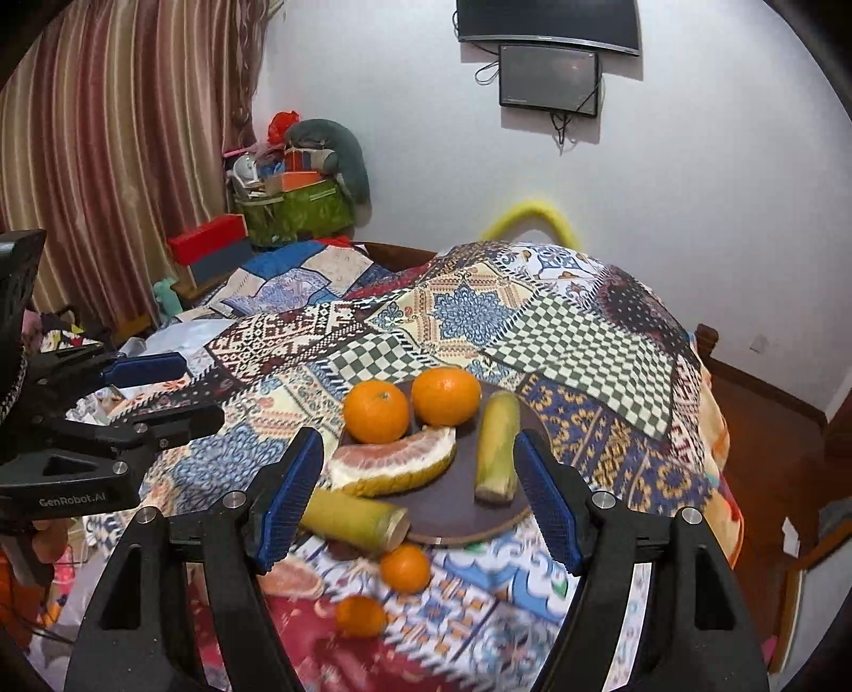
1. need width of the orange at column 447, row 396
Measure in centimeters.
6.7 cm.
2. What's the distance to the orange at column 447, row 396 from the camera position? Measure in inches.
11.7 in.
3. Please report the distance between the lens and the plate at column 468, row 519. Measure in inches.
9.3 in.
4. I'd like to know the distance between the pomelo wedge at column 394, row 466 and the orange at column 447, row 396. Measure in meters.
0.080 m.
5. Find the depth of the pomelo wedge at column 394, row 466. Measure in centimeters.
25.6 cm.
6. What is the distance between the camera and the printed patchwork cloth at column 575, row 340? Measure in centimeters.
45.0 cm.
